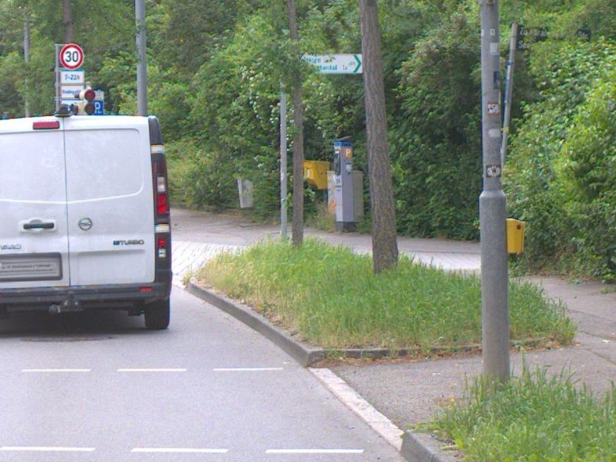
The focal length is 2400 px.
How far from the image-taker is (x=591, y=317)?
21.9m

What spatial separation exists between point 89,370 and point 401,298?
2548 millimetres

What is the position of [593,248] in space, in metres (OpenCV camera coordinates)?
(3.36, 0.21, 28.43)

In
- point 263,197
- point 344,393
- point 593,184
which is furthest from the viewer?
point 263,197

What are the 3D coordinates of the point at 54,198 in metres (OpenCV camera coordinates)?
(-2.16, -0.28, 20.32)

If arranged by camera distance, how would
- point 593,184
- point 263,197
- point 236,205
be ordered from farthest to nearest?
point 236,205 > point 263,197 > point 593,184

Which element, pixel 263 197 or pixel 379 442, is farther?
pixel 263 197

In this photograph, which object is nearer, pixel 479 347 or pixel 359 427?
pixel 359 427

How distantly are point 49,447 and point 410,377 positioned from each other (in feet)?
13.7

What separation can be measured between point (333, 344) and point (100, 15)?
4106cm

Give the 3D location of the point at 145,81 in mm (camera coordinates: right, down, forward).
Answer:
(-5025, -4599, 73987)

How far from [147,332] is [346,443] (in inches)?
335

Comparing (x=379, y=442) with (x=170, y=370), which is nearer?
(x=379, y=442)

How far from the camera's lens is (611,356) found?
17.7 meters

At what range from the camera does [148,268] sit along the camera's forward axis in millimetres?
20430

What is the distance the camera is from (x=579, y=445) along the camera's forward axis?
10735mm

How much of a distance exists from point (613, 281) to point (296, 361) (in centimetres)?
972

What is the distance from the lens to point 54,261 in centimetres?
2029

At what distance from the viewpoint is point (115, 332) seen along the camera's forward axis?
842 inches

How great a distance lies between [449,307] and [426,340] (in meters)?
0.74

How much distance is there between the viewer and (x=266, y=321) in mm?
22030

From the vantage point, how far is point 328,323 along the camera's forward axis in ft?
60.5

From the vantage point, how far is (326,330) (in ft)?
60.2
